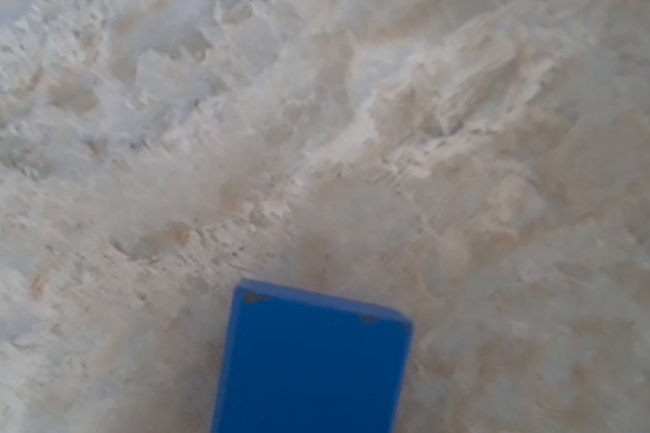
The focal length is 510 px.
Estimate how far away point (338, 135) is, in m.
0.094
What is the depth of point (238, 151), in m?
0.094
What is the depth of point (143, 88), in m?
0.093
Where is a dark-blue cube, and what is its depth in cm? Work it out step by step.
Pixel: (309, 394)
Endpoints: (220, 376), (396, 412)
Apparent size = √((396 − 220)² + (412 − 376)²) = 180 px
True size ≈ 2.9 cm
Distance = focal length × true size ÷ apparent size = 510 × 2.9 ÷ 180 = 8.2 cm
